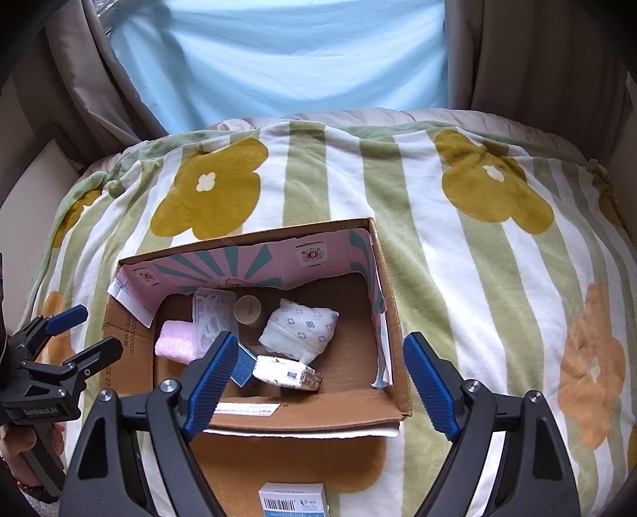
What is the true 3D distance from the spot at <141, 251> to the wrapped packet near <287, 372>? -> approx. 34.4 cm
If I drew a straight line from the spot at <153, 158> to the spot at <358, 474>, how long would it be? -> approx. 76.3 cm
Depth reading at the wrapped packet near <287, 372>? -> approx. 19.4 cm
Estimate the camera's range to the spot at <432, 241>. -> approx. 31.6 cm
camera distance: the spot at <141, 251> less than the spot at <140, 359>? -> no
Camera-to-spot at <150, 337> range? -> approx. 26.7 cm
